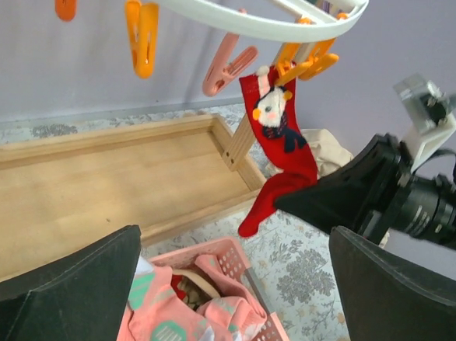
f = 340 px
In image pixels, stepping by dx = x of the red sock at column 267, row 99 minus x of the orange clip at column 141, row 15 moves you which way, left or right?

right

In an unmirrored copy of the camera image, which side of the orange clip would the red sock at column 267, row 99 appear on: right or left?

right

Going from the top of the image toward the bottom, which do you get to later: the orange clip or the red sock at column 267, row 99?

the red sock

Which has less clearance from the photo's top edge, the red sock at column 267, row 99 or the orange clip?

the orange clip

